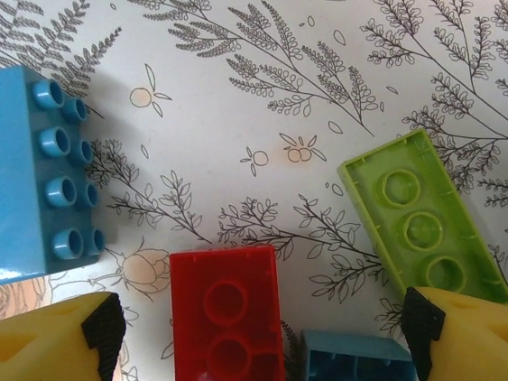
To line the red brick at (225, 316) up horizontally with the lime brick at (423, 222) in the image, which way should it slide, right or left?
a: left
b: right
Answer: b
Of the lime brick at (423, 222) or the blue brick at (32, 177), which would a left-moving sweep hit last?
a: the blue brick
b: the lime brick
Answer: a
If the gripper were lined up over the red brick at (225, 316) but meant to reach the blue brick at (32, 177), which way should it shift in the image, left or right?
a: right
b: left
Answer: b
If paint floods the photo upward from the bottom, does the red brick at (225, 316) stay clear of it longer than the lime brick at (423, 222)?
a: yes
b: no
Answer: b
